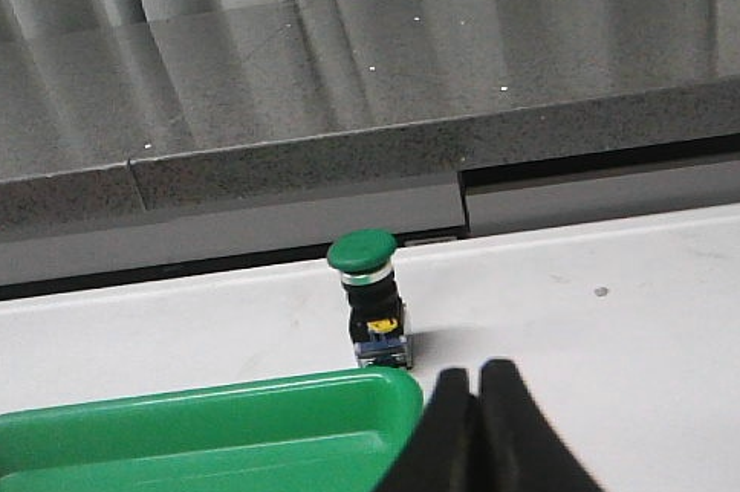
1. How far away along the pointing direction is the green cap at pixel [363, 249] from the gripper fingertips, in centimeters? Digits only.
27.7
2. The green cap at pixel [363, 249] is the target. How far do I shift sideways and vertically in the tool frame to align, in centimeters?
left: 6.3, down: 8.9
